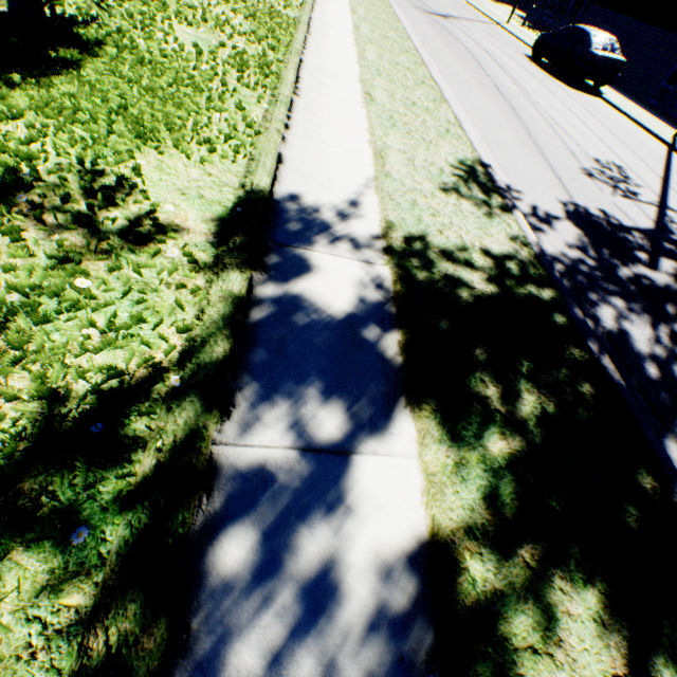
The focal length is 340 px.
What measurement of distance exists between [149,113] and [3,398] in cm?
356

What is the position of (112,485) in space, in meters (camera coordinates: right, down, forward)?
(-1.10, 0.72, 1.65)

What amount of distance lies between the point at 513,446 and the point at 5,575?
8.80 ft

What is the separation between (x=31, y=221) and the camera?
2516 millimetres

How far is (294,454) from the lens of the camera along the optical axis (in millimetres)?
1870

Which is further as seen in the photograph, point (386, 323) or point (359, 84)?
point (359, 84)

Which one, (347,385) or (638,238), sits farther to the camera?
(638,238)

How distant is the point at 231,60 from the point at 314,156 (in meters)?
3.08

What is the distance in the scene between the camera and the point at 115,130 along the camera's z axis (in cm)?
346

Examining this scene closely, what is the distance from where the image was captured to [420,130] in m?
5.64

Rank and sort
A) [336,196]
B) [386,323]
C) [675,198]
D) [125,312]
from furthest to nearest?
1. [675,198]
2. [336,196]
3. [386,323]
4. [125,312]

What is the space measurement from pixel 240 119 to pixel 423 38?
11710 mm

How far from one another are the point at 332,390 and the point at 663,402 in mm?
3199

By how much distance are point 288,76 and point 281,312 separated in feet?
17.1

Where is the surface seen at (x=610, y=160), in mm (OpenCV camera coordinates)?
(6544, -4282, 8133)

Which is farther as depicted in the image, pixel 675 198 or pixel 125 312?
pixel 675 198

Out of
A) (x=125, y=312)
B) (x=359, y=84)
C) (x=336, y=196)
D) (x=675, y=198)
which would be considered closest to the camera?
(x=125, y=312)

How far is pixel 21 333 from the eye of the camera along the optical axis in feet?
6.34

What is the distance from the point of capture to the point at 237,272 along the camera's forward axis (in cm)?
259

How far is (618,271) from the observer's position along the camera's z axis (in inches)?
179

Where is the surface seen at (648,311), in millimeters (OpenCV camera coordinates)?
(3755, -326, 4094)

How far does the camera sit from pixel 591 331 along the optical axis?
10.9 ft

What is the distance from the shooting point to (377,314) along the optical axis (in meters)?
2.71
